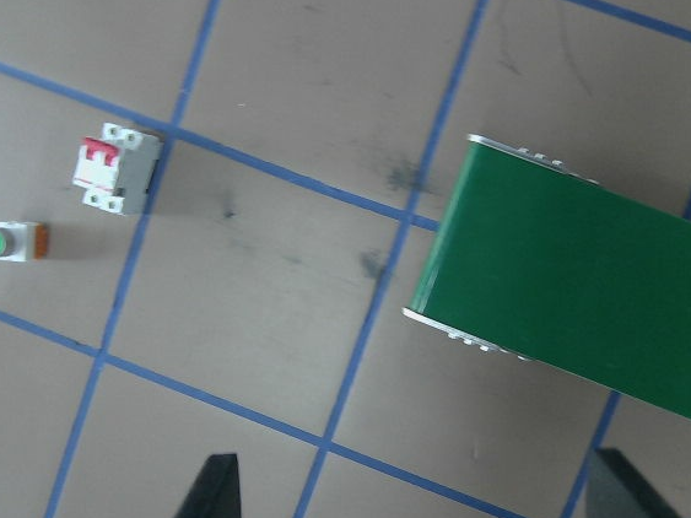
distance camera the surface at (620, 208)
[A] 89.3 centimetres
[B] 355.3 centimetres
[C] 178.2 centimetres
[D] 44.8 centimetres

[D] 44.8 centimetres

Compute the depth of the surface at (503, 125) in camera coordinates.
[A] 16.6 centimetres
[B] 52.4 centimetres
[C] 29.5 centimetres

[B] 52.4 centimetres

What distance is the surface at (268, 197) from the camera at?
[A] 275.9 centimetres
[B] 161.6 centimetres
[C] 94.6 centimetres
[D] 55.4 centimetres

[D] 55.4 centimetres

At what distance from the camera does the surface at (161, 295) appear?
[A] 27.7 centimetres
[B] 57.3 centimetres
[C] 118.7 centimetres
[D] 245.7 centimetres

[B] 57.3 centimetres

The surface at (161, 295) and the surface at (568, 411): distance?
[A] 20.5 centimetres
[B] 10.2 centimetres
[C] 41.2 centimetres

[C] 41.2 centimetres

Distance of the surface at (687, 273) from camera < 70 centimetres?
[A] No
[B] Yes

[B] Yes

